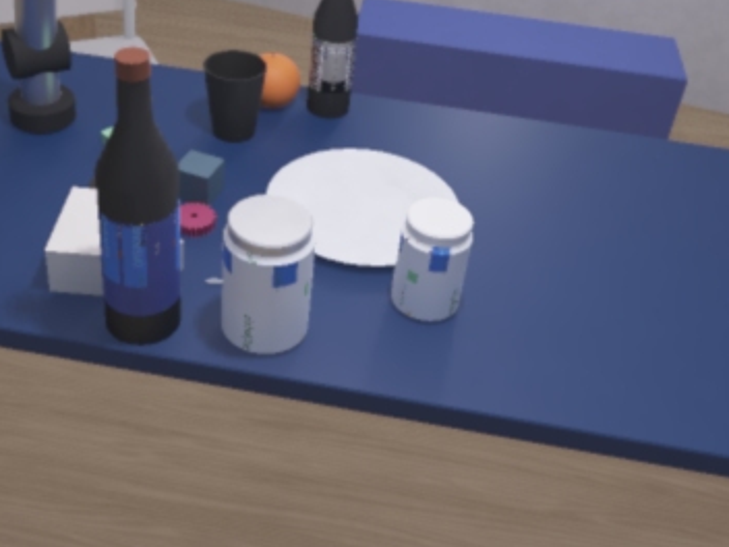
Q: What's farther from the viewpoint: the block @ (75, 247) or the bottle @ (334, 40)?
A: bottle
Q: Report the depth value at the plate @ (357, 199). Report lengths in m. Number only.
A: 1.179
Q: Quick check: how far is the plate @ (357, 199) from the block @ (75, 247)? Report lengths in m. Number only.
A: 0.356
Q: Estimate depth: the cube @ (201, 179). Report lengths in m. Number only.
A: 1.116
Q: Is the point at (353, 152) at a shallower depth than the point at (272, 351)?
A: nope
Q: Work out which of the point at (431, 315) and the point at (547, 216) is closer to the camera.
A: point at (431, 315)
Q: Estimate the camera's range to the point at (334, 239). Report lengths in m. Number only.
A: 1.111
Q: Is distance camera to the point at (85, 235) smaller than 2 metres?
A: yep
